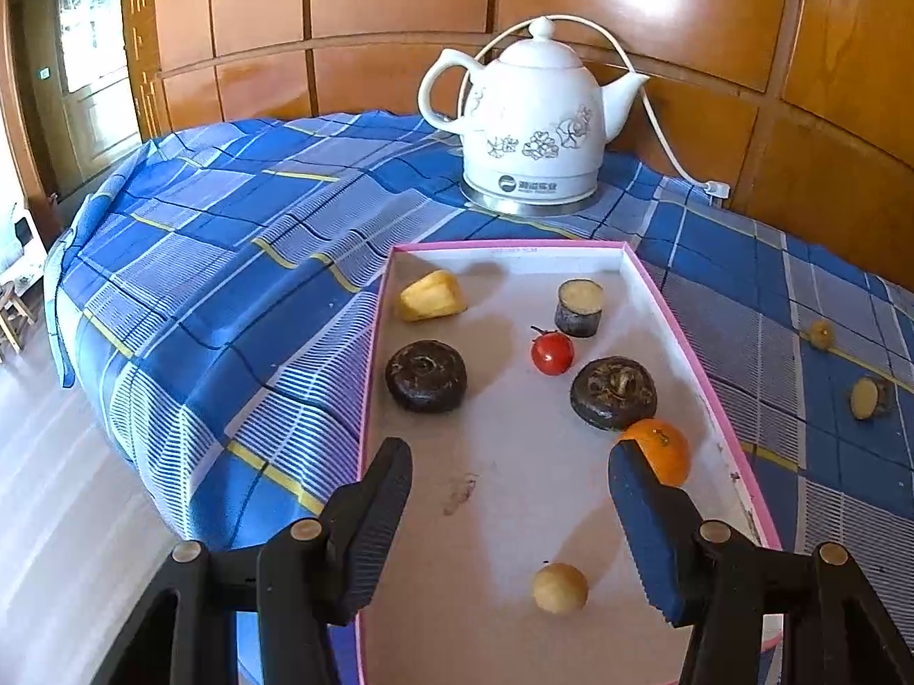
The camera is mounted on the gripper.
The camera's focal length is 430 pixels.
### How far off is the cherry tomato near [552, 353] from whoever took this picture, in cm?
25.0

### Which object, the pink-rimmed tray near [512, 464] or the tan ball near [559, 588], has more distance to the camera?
pink-rimmed tray

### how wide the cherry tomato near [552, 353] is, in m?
0.026

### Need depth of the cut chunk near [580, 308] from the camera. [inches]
10.9

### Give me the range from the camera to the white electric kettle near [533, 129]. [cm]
35.6

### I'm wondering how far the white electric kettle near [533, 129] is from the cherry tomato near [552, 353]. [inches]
8.8

